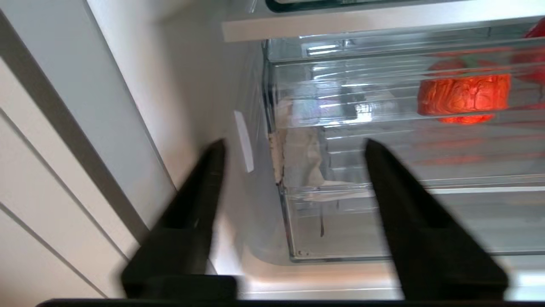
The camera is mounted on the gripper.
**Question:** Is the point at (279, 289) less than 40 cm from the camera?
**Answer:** yes

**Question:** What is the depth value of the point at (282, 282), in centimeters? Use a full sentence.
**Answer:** The point at (282, 282) appears at a camera distance of 19.3 cm.

